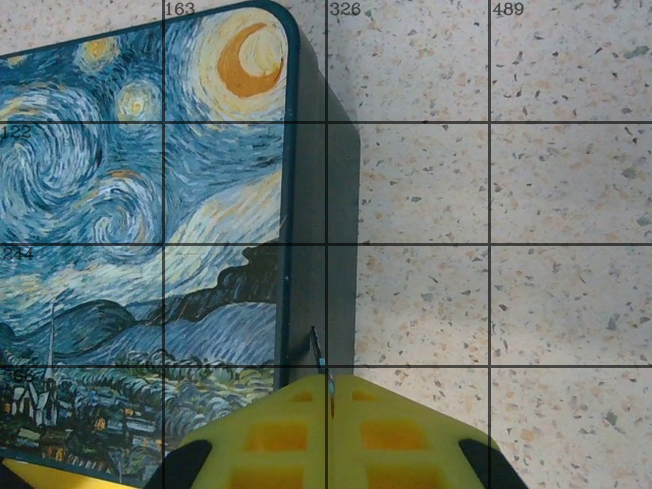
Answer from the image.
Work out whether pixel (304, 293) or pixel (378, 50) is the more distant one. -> Pixel (378, 50)
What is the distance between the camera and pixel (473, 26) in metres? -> Approximately 0.160 meters
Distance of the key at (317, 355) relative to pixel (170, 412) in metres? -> Approximately 0.040 meters
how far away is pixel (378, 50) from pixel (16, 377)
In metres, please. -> Approximately 0.178 meters
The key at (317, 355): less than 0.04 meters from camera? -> Nope
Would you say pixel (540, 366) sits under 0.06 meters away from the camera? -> Nope
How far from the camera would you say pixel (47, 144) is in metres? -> Approximately 0.122 meters
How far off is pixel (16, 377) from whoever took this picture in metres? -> Approximately 0.118 meters
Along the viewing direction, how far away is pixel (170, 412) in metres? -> Approximately 0.100 meters
